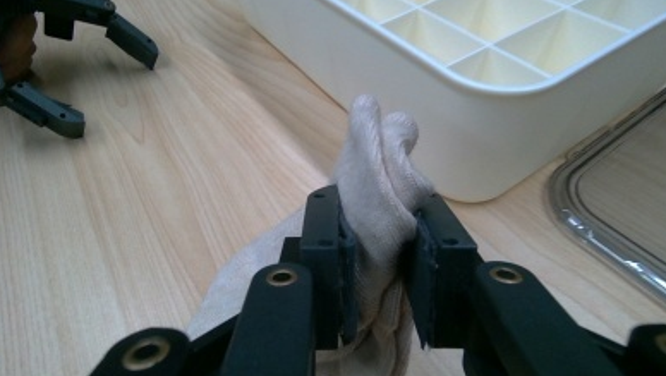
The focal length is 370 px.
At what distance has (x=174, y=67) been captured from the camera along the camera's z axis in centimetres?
30.4

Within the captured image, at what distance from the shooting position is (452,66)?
0.189 m

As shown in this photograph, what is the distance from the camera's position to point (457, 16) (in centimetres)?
25.2

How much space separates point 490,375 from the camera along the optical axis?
0.212ft

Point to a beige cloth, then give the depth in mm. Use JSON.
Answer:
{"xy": [380, 169], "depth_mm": 88}

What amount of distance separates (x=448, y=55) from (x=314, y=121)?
0.302 ft

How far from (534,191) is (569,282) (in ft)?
0.169

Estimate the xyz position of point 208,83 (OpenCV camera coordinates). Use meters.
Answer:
(-0.095, -0.080, 0.285)

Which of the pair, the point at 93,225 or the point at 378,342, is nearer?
the point at 378,342

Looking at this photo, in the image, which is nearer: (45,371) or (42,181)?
(45,371)

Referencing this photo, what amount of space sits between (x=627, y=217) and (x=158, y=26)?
391mm

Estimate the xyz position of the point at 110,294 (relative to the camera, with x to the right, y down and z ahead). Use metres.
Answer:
(-0.106, 0.051, 0.178)

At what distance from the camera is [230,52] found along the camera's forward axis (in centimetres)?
31.0

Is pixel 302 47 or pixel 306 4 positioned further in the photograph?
pixel 302 47

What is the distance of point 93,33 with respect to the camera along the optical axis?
35.4 cm

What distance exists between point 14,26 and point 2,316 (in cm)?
19.2

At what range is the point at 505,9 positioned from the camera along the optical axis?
248 millimetres

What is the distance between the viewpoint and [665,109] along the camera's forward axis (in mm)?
219
